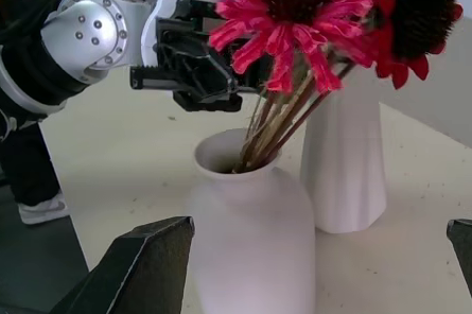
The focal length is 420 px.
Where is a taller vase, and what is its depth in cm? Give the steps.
Pixel: (344, 162)
Edge pixels: (303, 153), (382, 148)
Apparent size = √((382 - 303)² + (153 - 148)²) = 79 px
Real size ≈ 6.4 cm
Distance from the camera = focal length · real size / apparent size = 420 · 6.4 / 79 = 34.0 cm
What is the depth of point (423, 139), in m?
0.489
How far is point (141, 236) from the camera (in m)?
0.077
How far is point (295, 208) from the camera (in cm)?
23.2
